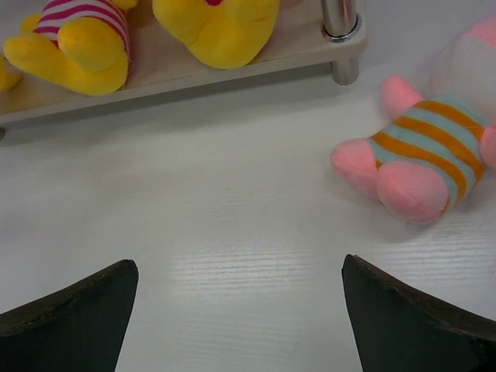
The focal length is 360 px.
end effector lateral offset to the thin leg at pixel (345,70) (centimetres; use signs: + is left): -9.0
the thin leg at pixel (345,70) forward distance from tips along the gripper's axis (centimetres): 22.6
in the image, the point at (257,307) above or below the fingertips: below
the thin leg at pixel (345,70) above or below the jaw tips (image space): above
